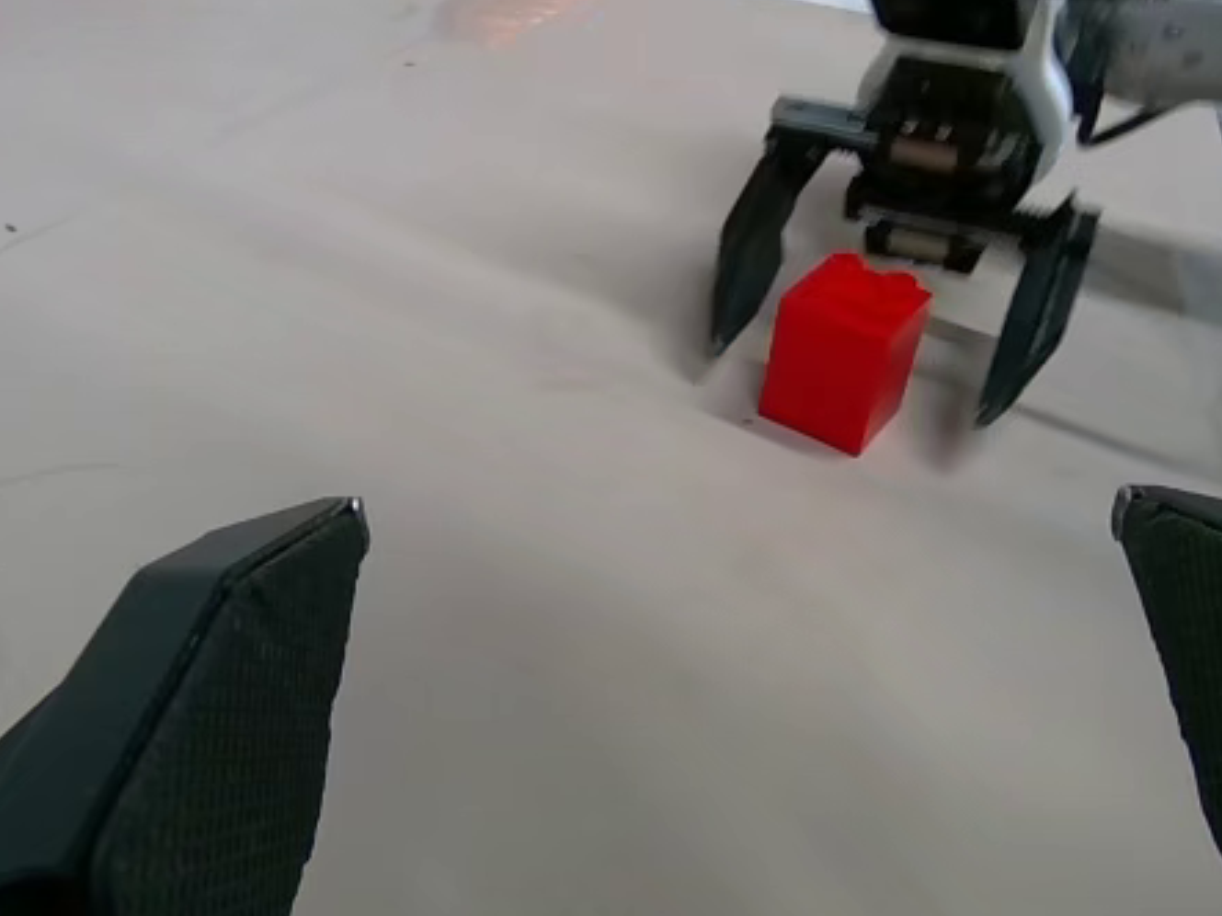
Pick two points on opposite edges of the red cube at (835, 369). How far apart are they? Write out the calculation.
True size ≈ 4.6 cm
Endpoints: (812, 438), (869, 268)
Apparent size = √((869 - 812)² + (438 - 268)²) = 179 px
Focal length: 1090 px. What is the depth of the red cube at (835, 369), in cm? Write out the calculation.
Distance = focal length × true size / apparent size = 1090 × 4.6 / 179 = 28.0 cm
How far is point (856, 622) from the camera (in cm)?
23.7
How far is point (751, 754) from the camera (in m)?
0.204
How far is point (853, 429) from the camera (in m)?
0.282
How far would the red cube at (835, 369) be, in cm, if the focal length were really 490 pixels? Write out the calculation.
Distance = focal length × true size / apparent size = 490 × 4.6 / 179 = 12.6 cm
